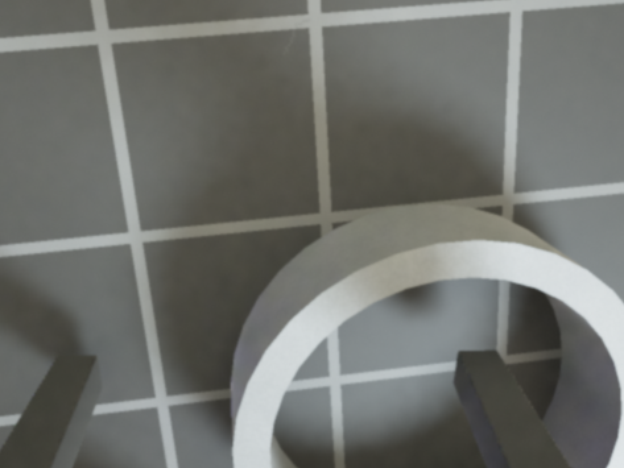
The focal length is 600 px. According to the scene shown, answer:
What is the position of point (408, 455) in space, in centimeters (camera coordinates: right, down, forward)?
(2.5, 5.7, 16.0)

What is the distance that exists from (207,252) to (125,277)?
0.062 feet

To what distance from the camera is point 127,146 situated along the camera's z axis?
0.404 feet

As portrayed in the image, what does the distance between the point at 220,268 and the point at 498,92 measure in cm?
7.2

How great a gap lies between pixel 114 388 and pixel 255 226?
0.170ft

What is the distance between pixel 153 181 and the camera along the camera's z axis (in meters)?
0.126

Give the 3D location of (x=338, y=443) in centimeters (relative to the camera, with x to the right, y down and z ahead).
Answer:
(0.7, 5.3, 15.5)

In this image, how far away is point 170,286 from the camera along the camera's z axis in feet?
0.442

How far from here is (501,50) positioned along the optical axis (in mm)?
128

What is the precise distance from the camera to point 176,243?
13.2cm

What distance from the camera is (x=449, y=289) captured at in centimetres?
14.5

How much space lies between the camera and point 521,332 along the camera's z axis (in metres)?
0.152

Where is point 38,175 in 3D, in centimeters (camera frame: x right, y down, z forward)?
(-5.7, -1.2, 12.3)

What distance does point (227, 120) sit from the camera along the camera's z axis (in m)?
0.124

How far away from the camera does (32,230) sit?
126mm
